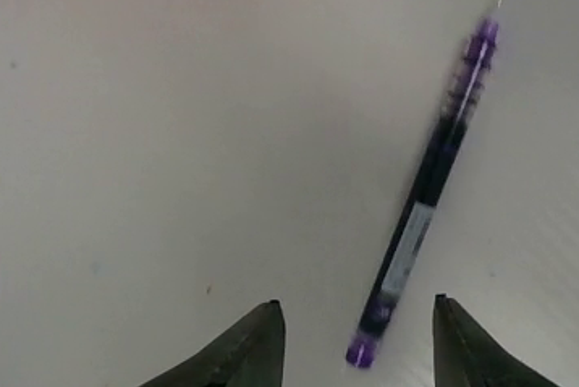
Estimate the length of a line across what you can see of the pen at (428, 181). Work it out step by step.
Real size ≈ 11.7 cm
Edges: (356, 366), (493, 17)
Size in pixels = sqrt((493 - 356)^2 + (366 - 17)^2) = 375 px
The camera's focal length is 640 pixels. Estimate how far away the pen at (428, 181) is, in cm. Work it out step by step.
Depth = focal length * real size / size in pixels = 640 * 11.7 / 375 = 20.0 cm
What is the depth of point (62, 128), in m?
0.23
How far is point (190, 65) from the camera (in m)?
0.22
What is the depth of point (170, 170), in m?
0.22
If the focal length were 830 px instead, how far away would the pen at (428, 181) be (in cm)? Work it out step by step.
Depth = focal length * real size / size in pixels = 830 * 11.7 / 375 = 25.9 cm
